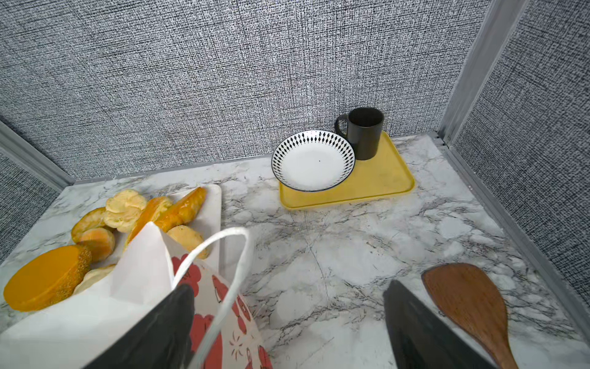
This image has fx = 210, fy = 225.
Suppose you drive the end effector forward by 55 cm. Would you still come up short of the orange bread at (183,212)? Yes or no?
no

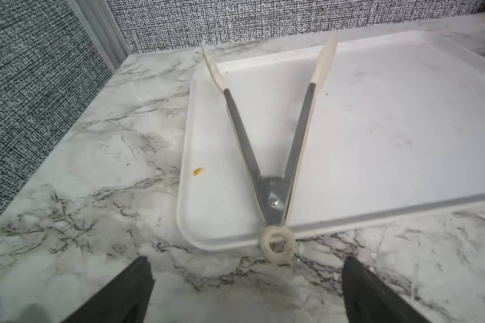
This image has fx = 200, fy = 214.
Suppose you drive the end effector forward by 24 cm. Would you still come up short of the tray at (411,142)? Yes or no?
no

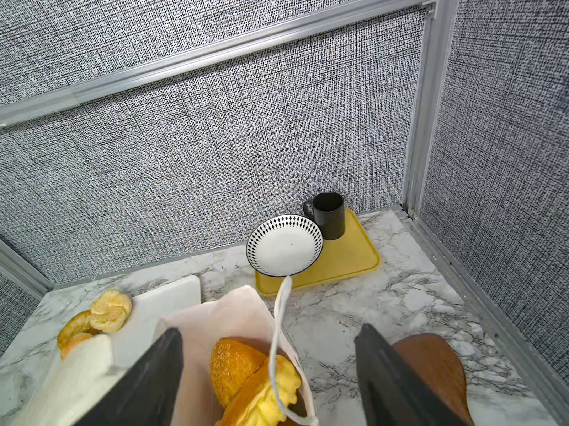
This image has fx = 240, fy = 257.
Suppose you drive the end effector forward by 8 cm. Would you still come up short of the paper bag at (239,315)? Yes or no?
yes

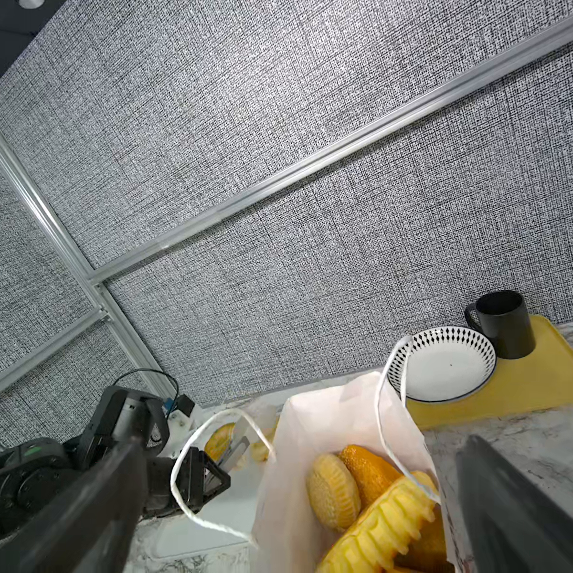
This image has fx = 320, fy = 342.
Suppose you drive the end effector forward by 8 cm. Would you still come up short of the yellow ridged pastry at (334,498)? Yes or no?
yes

